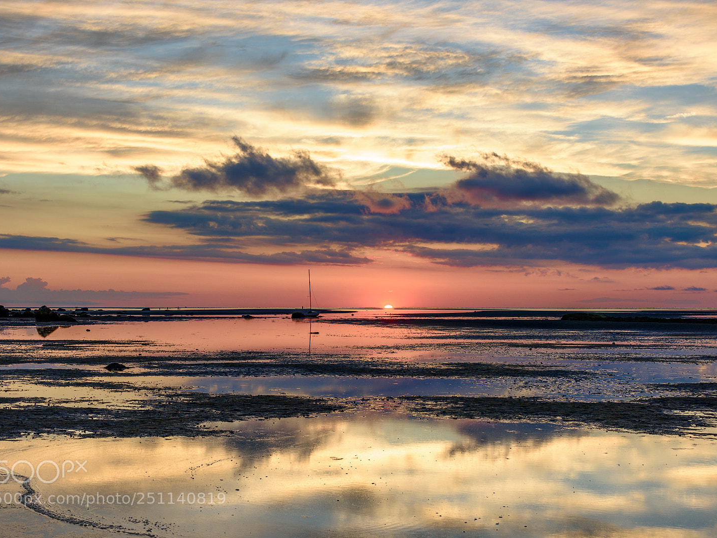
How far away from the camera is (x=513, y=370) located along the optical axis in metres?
35.4

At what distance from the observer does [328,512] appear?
1140 cm

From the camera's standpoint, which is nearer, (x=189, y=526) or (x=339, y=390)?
(x=189, y=526)

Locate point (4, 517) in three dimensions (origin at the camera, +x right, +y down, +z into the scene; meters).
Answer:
(-6.70, 4.69, 10.97)

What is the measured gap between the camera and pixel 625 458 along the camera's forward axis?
1526 centimetres

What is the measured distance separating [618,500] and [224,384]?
20.5m

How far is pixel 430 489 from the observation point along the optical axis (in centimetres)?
1278

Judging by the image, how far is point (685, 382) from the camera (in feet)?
97.5

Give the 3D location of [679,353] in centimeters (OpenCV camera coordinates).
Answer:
(2690, 712, 4791)

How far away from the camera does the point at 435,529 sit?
1062 centimetres

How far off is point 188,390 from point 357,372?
11.5m

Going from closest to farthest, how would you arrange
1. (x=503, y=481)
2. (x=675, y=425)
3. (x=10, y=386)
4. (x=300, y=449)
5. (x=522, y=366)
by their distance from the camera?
(x=503, y=481)
(x=300, y=449)
(x=675, y=425)
(x=10, y=386)
(x=522, y=366)

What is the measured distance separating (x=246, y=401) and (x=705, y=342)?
2239 inches

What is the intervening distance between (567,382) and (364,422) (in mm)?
14921

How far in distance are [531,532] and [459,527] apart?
4.25ft

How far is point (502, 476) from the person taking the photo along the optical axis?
13.6 m

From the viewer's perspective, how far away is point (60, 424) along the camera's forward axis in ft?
61.1

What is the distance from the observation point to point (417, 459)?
49.5 feet

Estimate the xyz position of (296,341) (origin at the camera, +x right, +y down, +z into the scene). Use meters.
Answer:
(-6.63, 7.85, 62.05)

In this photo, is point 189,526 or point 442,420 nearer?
point 189,526

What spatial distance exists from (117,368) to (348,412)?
60.7 ft

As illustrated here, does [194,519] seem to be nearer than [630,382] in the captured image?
Yes

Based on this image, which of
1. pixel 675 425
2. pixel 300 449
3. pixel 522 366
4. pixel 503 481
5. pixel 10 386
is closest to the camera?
pixel 503 481
